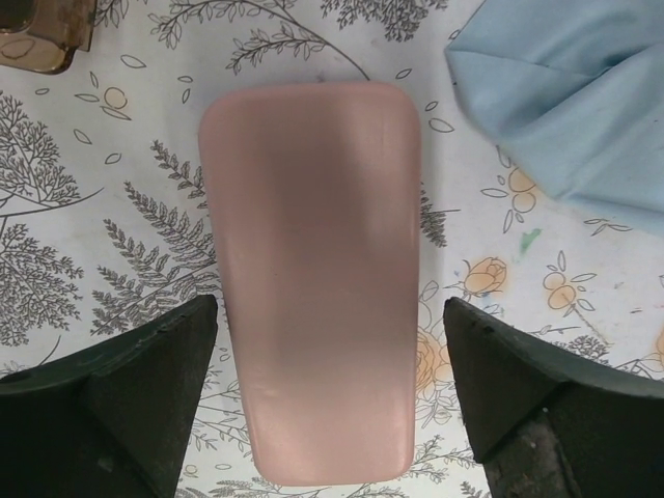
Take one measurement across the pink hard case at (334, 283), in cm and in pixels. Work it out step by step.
Real span ≈ 6.8 cm
Edge pixels: (222, 288), (418, 280)
Span in the image = sqrt((418 - 222)^2 + (288 - 280)^2) = 196 px
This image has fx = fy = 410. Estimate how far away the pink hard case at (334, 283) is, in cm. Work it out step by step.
Distance from the camera = focal length * real span / span in the image = 410 * 6.8 / 196 = 14.2 cm
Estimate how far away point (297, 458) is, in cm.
16.8
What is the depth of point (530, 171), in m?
0.153
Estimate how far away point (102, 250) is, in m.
0.161
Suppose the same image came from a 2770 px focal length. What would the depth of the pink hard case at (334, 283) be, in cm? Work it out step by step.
Distance from the camera = focal length * real span / span in the image = 2770 * 6.8 / 196 = 96.1 cm
